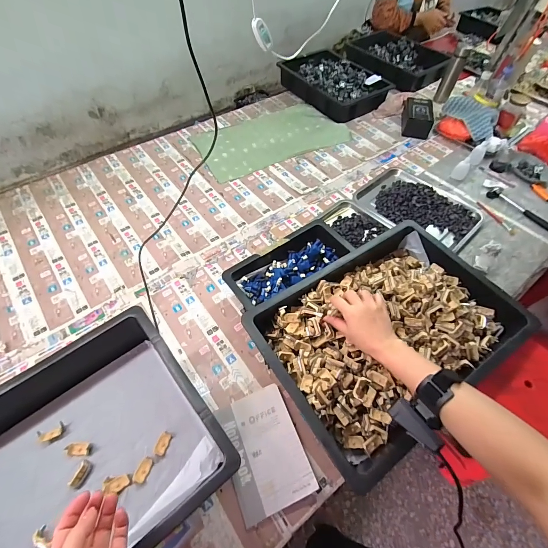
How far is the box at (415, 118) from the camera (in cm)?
123.4
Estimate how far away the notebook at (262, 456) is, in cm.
56.6
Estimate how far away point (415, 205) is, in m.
0.95
